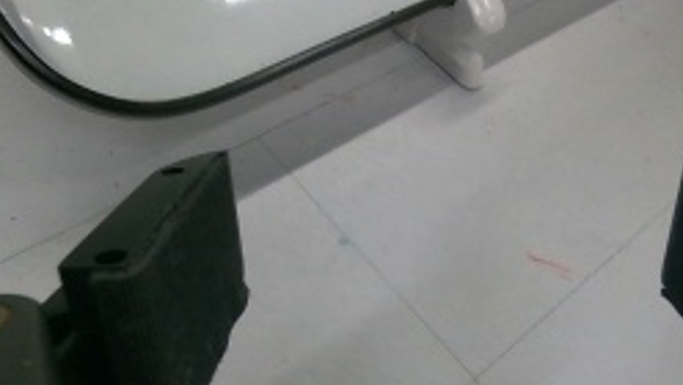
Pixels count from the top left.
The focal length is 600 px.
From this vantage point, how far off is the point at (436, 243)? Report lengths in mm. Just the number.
162
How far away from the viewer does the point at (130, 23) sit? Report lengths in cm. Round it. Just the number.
14
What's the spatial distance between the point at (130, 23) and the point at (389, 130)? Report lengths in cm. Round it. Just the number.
8
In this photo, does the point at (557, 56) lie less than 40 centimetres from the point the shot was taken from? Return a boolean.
true
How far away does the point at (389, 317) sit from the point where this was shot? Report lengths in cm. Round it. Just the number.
15
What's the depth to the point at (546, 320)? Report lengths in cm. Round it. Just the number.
15
